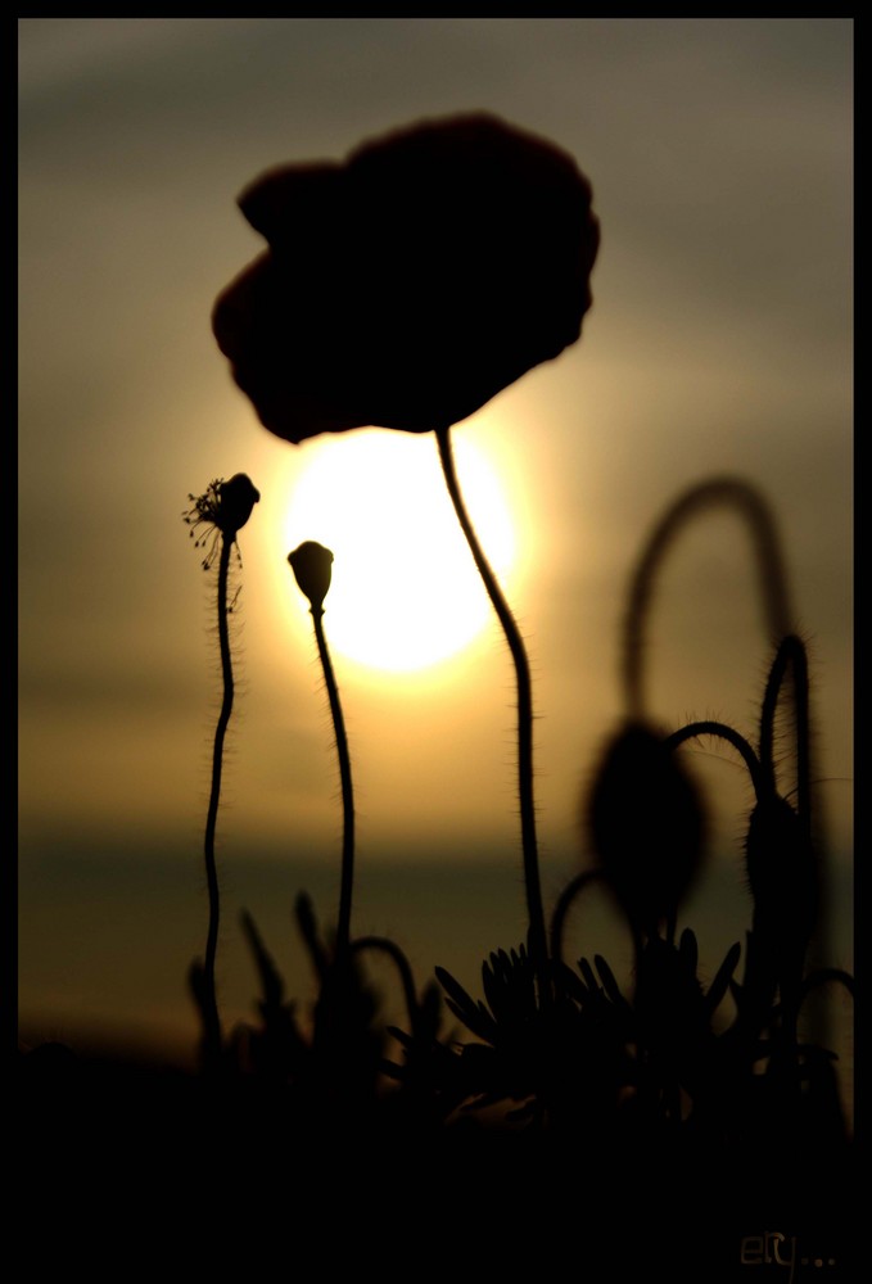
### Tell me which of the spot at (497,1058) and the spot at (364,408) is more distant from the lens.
The farther one is the spot at (364,408).

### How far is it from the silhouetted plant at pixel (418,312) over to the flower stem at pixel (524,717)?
It comes to 8.2 cm.

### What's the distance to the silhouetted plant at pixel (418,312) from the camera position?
43.8 cm, roughly.

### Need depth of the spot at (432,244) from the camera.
I'd say 42.8 cm.

